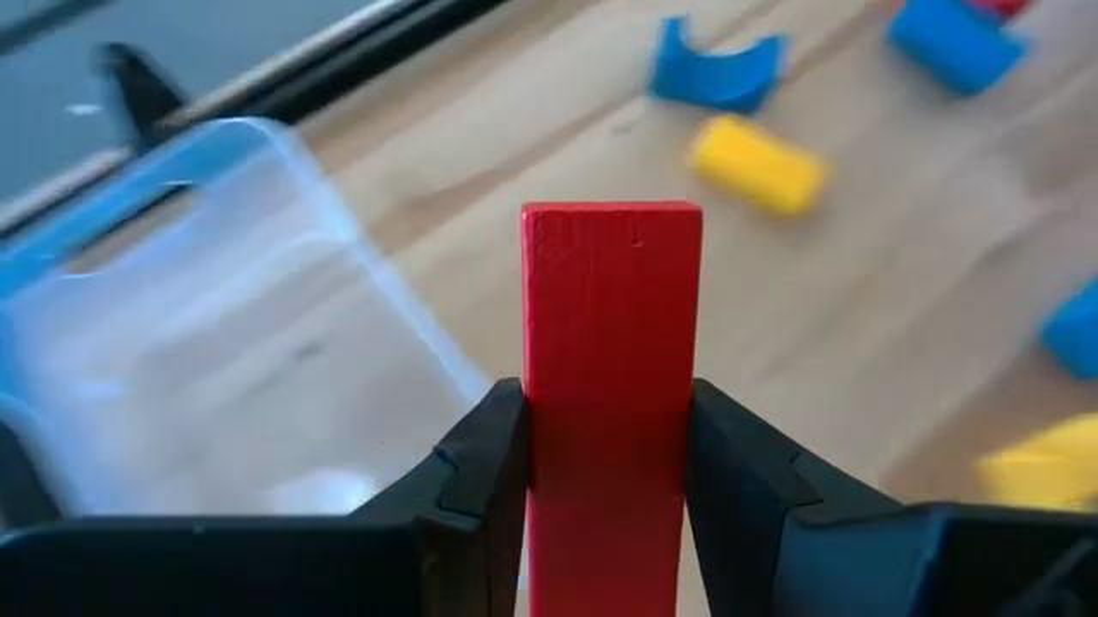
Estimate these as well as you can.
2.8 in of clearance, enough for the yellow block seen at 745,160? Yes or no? Yes
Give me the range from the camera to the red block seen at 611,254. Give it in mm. 92
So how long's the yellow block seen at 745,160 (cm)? 6.6
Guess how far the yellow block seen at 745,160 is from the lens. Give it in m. 0.282
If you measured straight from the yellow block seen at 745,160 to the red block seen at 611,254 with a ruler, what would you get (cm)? 22.0
